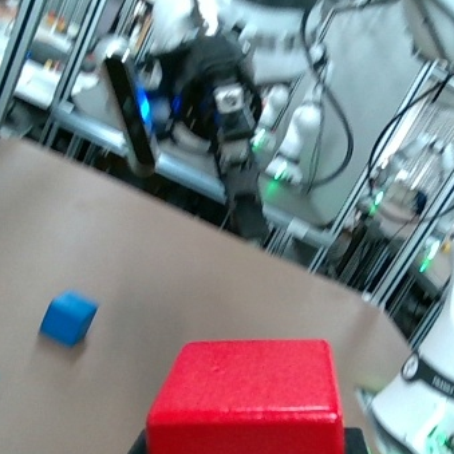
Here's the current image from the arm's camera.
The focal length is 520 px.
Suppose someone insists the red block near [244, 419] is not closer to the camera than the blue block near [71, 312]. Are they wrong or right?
wrong
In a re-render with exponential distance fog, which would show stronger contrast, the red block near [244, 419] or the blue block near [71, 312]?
the red block
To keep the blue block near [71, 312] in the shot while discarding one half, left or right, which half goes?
right
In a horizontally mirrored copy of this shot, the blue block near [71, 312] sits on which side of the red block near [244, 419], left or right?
right
